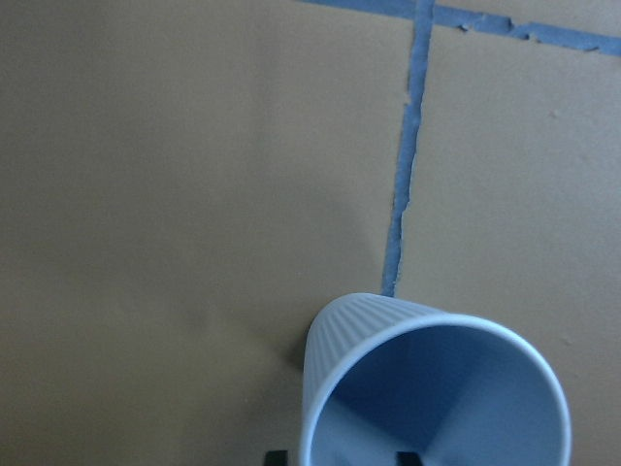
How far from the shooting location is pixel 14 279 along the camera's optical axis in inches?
8.52

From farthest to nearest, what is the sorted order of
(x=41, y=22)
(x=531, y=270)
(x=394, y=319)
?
1. (x=531, y=270)
2. (x=41, y=22)
3. (x=394, y=319)

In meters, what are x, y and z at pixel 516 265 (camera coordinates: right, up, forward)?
(0.113, -0.016, 0.249)

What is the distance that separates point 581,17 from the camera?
24.4cm

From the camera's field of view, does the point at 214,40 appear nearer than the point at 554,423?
No

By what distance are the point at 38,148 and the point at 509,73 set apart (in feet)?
0.793

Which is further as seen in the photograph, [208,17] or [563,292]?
[563,292]

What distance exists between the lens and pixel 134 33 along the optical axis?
216 mm

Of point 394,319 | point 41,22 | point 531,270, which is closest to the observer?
point 394,319

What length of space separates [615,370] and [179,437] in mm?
248

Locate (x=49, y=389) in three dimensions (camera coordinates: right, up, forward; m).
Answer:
(-0.129, -0.076, 0.221)

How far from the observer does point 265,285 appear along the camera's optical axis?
0.761ft

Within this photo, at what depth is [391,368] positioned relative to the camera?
0.773ft

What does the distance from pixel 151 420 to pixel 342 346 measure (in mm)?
135

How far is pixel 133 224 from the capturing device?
8.74 inches

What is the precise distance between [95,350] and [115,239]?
5.6cm

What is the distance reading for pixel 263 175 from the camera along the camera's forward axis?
0.749ft

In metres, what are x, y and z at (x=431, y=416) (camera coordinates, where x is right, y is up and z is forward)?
(0.054, -0.081, 0.204)

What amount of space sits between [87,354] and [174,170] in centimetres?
10.1

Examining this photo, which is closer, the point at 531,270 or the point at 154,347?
the point at 154,347

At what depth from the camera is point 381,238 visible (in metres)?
0.238

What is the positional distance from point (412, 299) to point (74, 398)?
0.179 meters

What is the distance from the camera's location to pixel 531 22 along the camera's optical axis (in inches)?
9.46
